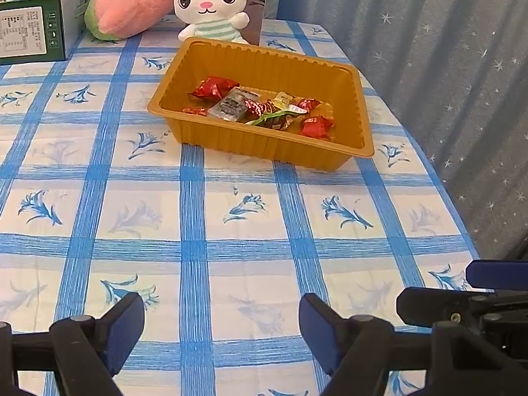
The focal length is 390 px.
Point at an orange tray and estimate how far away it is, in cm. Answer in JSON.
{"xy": [264, 70], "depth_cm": 57.8}
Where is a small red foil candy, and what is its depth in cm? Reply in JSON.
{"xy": [212, 89], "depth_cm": 53.9}
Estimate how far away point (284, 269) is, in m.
0.39
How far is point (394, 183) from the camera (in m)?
0.49
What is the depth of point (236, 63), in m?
0.58
